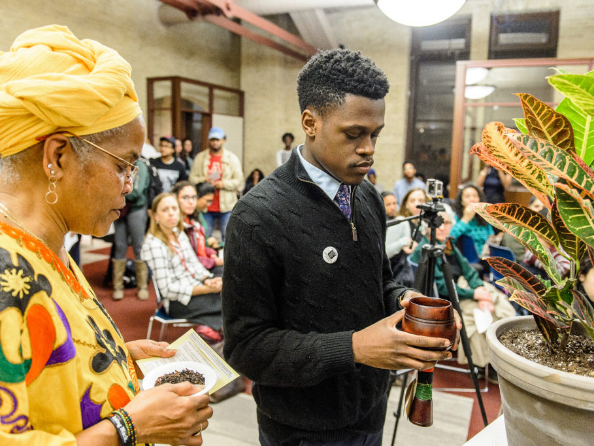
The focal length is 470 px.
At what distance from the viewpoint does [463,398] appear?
3.08 m

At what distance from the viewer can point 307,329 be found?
1.16m

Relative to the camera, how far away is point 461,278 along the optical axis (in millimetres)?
3537

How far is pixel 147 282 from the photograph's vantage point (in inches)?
207

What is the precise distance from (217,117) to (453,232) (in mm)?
6791

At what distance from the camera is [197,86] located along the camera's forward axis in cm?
943

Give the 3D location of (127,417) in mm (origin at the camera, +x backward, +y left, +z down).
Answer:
(-792, 288, 331)

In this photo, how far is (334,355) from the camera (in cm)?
103

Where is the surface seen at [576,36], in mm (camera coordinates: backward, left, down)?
(-8021, -4769, -3191)

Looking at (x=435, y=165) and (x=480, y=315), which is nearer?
(x=480, y=315)

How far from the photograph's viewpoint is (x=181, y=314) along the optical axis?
3.35 metres

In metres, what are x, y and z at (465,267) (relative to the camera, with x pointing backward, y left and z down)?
(-3.50, -1.26, 0.33)

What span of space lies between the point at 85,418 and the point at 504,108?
788cm

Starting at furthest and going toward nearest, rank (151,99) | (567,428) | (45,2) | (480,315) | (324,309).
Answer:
(151,99) → (45,2) → (480,315) → (324,309) → (567,428)

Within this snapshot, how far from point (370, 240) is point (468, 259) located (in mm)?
3116

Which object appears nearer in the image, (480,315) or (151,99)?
(480,315)

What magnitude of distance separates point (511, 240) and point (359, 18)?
23.2ft

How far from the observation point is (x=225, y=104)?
10189 millimetres

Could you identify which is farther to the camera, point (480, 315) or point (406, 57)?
point (406, 57)

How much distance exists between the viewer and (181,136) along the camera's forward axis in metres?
8.74

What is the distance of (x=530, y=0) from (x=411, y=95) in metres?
2.51

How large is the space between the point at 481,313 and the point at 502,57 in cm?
698

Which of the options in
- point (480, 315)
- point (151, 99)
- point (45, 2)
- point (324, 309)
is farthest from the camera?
point (151, 99)
